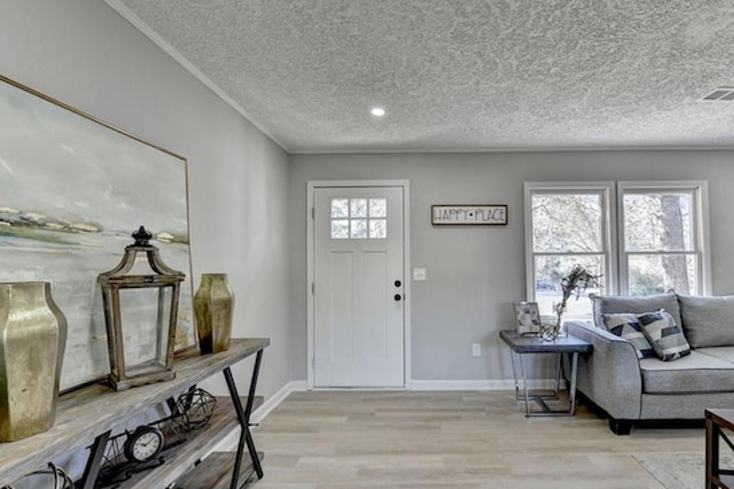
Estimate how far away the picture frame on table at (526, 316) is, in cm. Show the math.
Endpoints: (528, 301), (528, 334)
Physical span ≈ 29.8 cm
Apparent span = 334 − 301 = 33 px
Focal length ≈ 400 px
Distance = focal length × physical span ÷ apparent span = 400 × 29.8 ÷ 33 = 361.2 cm
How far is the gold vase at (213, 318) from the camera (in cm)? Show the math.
Endpoints: (213, 273), (213, 353)
Physical span ≈ 38.0 cm
Apparent span = 353 − 273 = 80 px
Distance = focal length × physical span ÷ apparent span = 400 × 38.0 ÷ 80 = 190.0 cm
